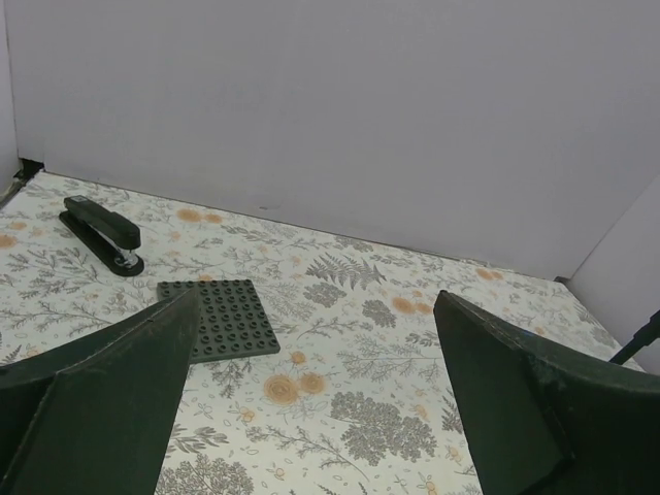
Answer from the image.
Straight-line distance, the surface at column 114, row 31 to the surface at column 399, row 102: 449 mm.
Straight-line distance, the surface at column 161, row 35 to the surface at column 170, row 372: 609 mm.
Straight-line distance, the surface at column 319, row 199 to the surface at column 612, row 465: 730 mm.
In terms of distance to the camera, between the surface at column 114, row 31 and the surface at column 157, row 398 the larger belongs to the surface at column 114, row 31.
As far as I can tell, the surface at column 399, row 102 is 691 mm from the camera.
Ranking the surface at column 170, row 372 and the surface at column 319, row 199 by depth, the farther comes out as the surface at column 319, row 199.
From where the picture was taken, the surface at column 161, row 35 is about 582 mm away.
